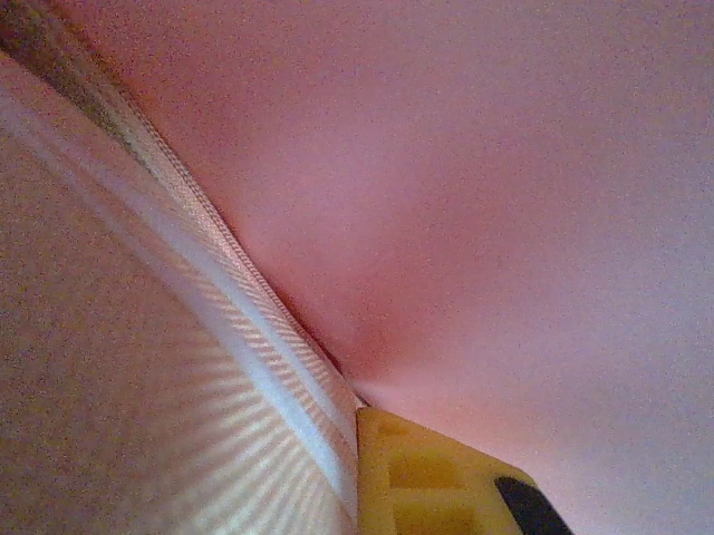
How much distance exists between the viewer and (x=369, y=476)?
0.07 meters

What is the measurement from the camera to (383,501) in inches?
2.32

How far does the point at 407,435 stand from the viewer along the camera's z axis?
78 mm

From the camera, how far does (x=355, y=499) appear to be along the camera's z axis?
2.54 inches

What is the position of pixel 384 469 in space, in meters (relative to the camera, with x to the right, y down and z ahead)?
(0.005, 0.031, 0.067)

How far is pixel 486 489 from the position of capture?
0.06m

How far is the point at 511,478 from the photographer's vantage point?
0.210 ft

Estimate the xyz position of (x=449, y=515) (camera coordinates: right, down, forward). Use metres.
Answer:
(0.014, 0.033, 0.059)

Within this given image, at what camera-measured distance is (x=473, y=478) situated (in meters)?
0.06

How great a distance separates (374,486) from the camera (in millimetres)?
62

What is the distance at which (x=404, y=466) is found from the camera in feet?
0.24
